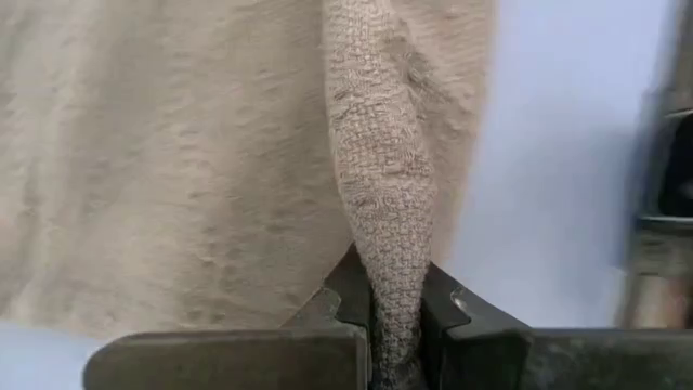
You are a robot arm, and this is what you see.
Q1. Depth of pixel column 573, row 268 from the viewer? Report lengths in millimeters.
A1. 144 mm

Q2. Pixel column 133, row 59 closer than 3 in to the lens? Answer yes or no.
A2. no

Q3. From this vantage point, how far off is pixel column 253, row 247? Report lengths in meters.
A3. 0.129 m

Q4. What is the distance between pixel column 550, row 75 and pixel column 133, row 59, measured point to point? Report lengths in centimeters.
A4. 16.6 cm

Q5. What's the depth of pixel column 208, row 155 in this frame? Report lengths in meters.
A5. 0.127 m

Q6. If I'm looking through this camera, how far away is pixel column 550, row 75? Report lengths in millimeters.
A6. 149 mm

